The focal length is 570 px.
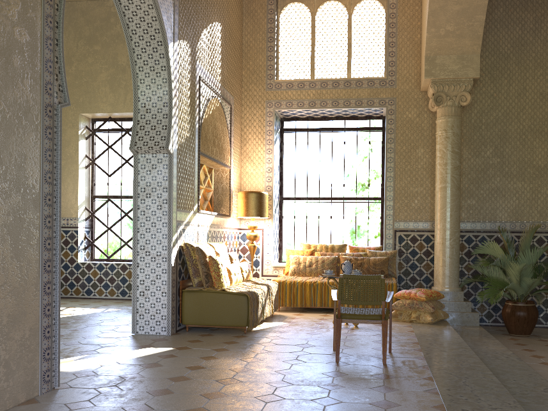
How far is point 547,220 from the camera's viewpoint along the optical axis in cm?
1329

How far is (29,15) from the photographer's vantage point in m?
5.92

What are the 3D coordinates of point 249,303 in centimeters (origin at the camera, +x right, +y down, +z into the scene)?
(-43, 171, 976)

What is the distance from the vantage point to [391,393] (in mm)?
6024

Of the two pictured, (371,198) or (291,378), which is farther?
(371,198)

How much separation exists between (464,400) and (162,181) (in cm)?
611

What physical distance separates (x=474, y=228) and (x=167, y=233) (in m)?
7.72

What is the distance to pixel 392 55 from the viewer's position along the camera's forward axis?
46.5 feet

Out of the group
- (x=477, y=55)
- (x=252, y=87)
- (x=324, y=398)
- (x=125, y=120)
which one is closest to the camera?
(x=324, y=398)

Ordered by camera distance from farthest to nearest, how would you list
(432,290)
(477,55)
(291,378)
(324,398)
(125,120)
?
(125,120)
(477,55)
(432,290)
(291,378)
(324,398)

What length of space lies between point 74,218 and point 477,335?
1066 cm

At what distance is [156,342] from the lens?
9.00 metres

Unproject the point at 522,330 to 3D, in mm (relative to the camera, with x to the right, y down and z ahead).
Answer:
(5338, 2683, 11809)

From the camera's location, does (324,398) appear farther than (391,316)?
No

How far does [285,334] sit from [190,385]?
12.0 ft

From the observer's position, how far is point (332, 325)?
36.0 feet

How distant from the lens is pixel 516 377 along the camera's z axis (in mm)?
7536

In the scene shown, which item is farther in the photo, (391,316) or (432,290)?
(432,290)

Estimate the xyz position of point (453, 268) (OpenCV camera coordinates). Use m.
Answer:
(4.09, 1.44, 12.74)

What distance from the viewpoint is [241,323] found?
32.1 feet

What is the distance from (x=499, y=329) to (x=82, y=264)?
35.3ft

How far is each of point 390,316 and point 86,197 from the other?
10424 millimetres

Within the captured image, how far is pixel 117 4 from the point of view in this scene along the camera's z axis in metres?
9.26
